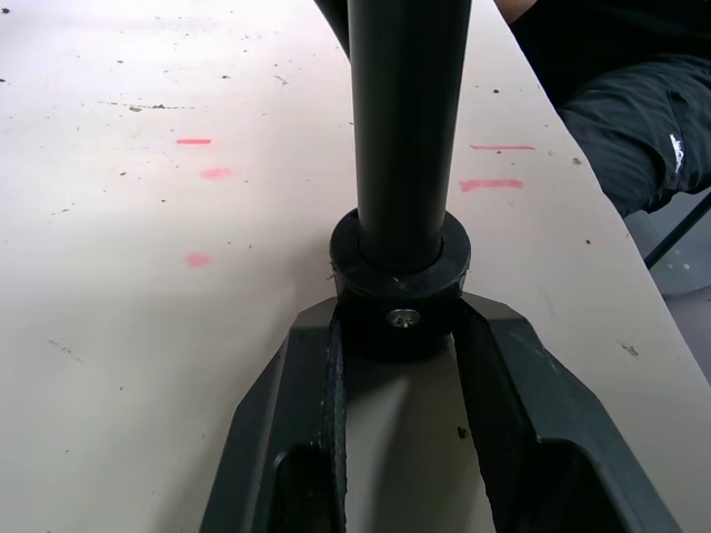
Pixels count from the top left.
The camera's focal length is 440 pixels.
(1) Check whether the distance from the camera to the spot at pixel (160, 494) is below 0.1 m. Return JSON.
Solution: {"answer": true}
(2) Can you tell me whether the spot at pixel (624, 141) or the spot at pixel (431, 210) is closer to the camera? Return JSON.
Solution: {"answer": "spot at pixel (431, 210)"}
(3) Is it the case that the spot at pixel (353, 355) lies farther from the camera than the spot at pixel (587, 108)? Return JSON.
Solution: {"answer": false}
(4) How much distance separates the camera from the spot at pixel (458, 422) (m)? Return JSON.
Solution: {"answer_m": 0.09}
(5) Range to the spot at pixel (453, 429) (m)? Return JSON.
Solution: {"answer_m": 0.09}
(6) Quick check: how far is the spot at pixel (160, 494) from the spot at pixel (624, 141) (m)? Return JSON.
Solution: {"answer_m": 0.59}
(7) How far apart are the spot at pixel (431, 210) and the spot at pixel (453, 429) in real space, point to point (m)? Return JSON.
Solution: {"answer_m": 0.05}
